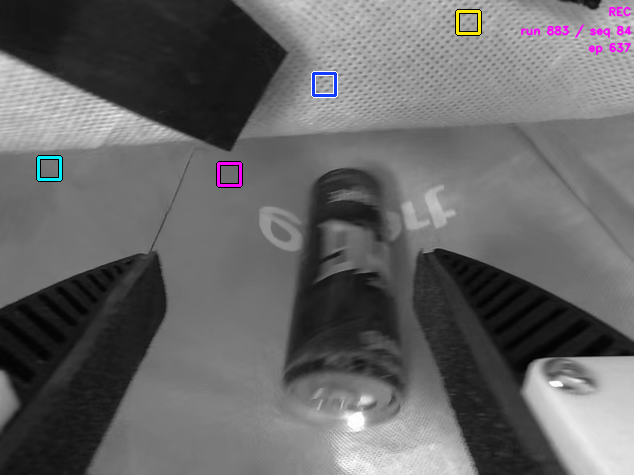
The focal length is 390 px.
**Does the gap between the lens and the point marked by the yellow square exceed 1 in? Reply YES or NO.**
YES

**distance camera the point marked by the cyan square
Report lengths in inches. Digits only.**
16

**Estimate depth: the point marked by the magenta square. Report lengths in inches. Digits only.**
14

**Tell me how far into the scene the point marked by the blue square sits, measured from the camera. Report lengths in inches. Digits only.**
3

